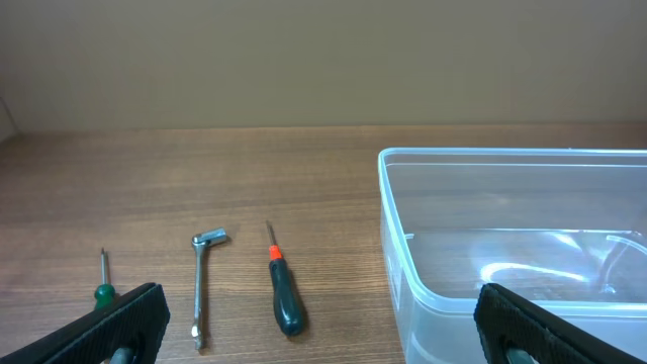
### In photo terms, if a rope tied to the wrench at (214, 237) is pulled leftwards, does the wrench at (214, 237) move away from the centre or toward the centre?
away from the centre

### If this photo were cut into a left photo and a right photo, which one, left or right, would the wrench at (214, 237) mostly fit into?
left

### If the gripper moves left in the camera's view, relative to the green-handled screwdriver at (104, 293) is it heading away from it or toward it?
toward it

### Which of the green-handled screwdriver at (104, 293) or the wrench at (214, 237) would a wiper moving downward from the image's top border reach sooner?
the wrench

